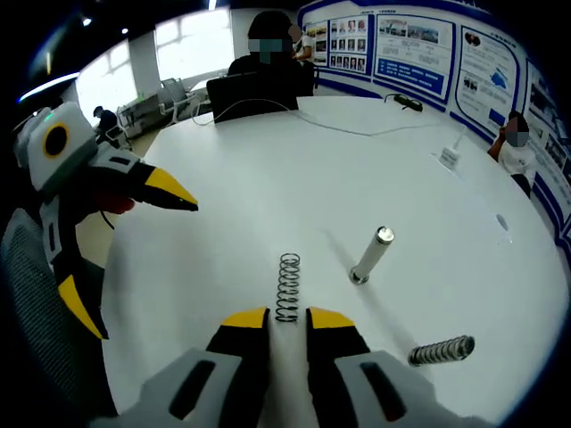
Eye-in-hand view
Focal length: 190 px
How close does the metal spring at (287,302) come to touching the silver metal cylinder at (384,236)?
40 mm
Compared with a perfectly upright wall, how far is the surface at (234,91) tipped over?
16°
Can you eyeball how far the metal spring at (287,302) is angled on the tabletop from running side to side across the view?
87°
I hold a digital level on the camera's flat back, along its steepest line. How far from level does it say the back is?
44°
